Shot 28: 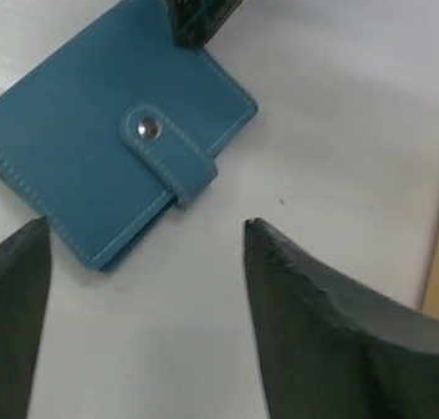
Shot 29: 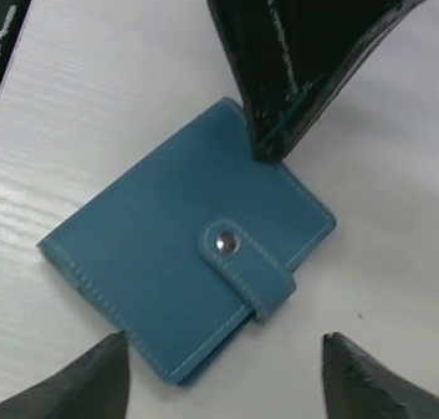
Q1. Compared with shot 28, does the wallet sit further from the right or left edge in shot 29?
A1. Left.

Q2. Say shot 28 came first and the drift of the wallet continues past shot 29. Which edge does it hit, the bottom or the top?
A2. The bottom.

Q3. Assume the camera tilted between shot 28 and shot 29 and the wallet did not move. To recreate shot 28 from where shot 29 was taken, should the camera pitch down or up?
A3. Down.

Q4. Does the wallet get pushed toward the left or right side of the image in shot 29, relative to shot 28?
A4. Right.

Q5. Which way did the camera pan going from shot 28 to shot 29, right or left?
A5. Left.

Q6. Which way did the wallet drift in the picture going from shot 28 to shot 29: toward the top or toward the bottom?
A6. Toward the bottom.

